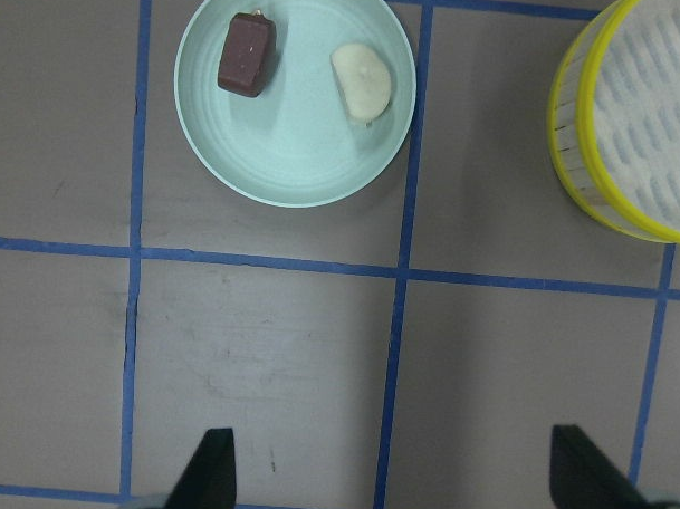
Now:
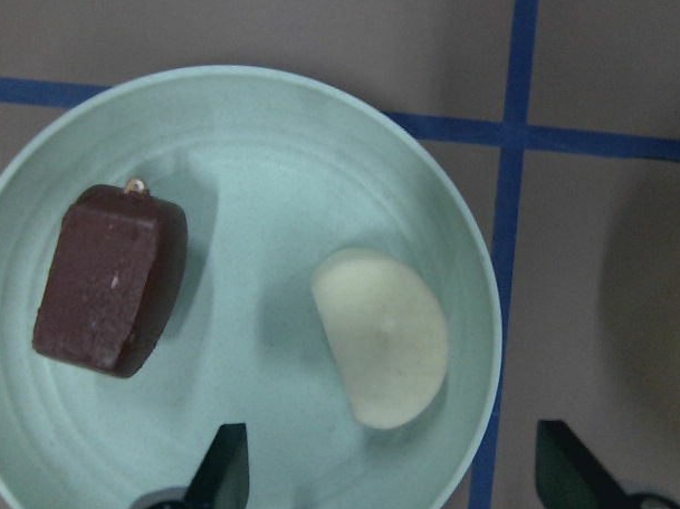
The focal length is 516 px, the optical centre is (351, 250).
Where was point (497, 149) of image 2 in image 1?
[420, 6]
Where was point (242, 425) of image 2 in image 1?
on the gripper
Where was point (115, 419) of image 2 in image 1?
[240, 133]
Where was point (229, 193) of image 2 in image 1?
[293, 25]
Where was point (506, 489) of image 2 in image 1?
[425, 176]
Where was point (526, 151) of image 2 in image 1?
[434, 7]
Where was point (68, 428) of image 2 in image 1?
[219, 135]
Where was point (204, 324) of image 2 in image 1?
[281, 88]
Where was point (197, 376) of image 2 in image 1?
[277, 114]
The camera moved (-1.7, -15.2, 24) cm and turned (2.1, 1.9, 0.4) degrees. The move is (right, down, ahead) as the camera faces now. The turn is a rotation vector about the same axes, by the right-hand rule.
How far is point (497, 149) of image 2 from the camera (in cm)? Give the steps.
Match in image 1: (420, 6)
Lens distortion: small
Without the rotation = (420, 6) rotated by (-2.1, -1.9, -0.4) degrees = (400, 29)
Disparity in y = 29 - 149 = -120 px
Pixels from centre = 29 - 250 = -221 px
Depth = (focal length * move down - pixels from centre * move ahead) / disparity = (516 * (-15.2) - (-221) * 24) / (-120) = (-7843.2 - (-5304)) / (-120) = -2539.2 / (-120) = 21.2 cm
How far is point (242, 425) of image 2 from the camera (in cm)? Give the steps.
Match in image 1: it moves with the camera, so can't triangulate
Estimated depth ≈ 14.5 cm
